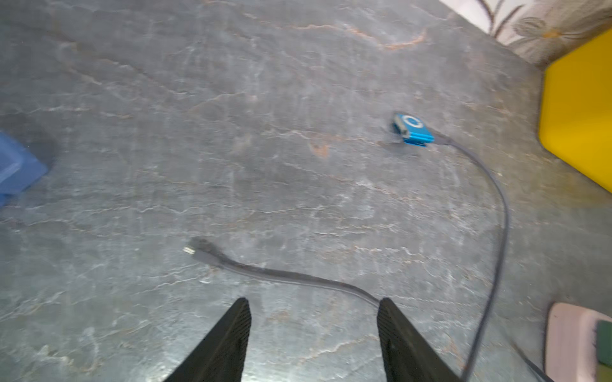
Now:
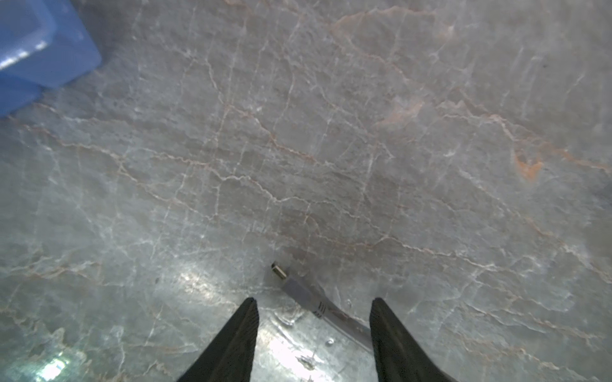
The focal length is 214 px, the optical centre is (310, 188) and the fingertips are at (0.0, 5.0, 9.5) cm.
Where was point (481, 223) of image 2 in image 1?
[306, 186]
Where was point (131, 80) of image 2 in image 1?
[69, 174]
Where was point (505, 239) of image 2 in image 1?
[322, 190]
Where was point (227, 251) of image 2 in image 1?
[155, 253]
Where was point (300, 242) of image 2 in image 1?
[201, 231]
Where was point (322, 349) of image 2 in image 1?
[233, 290]
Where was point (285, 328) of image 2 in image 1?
[205, 286]
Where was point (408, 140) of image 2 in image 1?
[249, 157]
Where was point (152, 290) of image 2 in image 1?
[109, 295]
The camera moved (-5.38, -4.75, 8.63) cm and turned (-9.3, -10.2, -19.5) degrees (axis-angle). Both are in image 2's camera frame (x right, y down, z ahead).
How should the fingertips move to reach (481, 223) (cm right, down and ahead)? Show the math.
In image 1: (306, 186)
Lens distortion: small
Without the rotation = (306, 186) rotated by (9.3, 10.2, 19.5) degrees = (351, 157)
Shift in x = 351 − 481 = -130 px
Pixels from centre = 351 − 310 = 41 px
Depth = (focal length × move right − pixels from centre × move ahead) / shift = (214 × (-5.38) − 41 × 8.63) / (-130) = (-1151.32 − 353.83) / (-130) = -1505.15 / (-130) = 11.6 cm
Right of the camera ≈ 9.3 cm
Down from the camera ≈ 1.7 cm
Offset = (right, down, depth) − fingertips = (9.3, 1.7, 11.6) − (0.0, 5.0, 9.5) = (9.3, -3.3, 2.1) cm
Between the fingers? no
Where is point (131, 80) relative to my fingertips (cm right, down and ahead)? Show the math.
In image 1: (69, 174)
Lens distortion: small
Without the rotation = (69, 174) rotated by (9.3, 10.2, 19.5) degrees = (153, 78)
Shift in x = 153 − 131 = 22 px
Pixels from centre = 153 − 310 = -157 px
Depth = (focal length × move right − pixels from centre × move ahead) / shift = (214 × (-5.38) − (-157) × 8.63) / 22 = (-1151.32 − (-1354.91)) / 22 = 203.59 / 22 = 9.3 cm
Right of the camera ≈ -7.9 cm
Down from the camera ≈ -4.4 cm
Offset = (right, down, depth) − fingertips = (-7.9, -4.4, 9.3) − (0.0, 5.0, 9.5) = (-7.9, -9.4, -0.2) cm
Between the fingers? no
